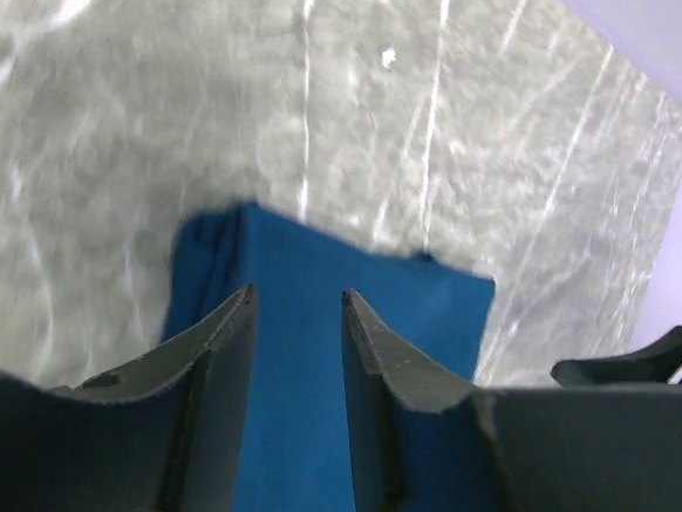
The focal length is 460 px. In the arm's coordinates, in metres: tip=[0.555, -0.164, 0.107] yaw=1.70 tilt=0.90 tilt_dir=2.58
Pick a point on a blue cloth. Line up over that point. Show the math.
Blue cloth: pixel (293, 475)
Going straight down, the gripper lands at: (192, 247)
Error right in the image ≈ 0.042 m
Error up in the image ≈ -0.133 m
Image right, in the arm's axes = (cos(yaw), sin(yaw)) = (cos(1.70), sin(1.70)) = (-0.129, 0.992)
Image up, in the arm's axes = (-sin(yaw), cos(yaw)) = (-0.992, -0.129)
Move = error right * image right + error up * image up = 0.042 * (-0.129, 0.992) + (-0.133) * (-0.992, -0.129) = (0.127, 0.059) m
Target = tip + move = (0.555, -0.164) + (0.127, 0.059) = (0.682, -0.105) m
Length of the move = sqrt(0.127^2 + 0.059^2) = 0.140 m
Lined up already (within 0.02 m)? 0.140 >= 0.02, so no
